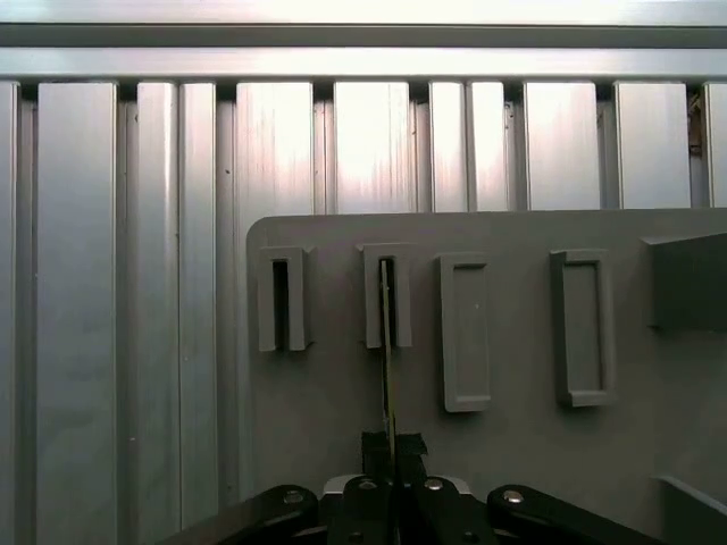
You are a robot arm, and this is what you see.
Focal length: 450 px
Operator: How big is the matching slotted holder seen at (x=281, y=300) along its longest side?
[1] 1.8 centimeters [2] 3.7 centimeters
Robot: [2] 3.7 centimeters
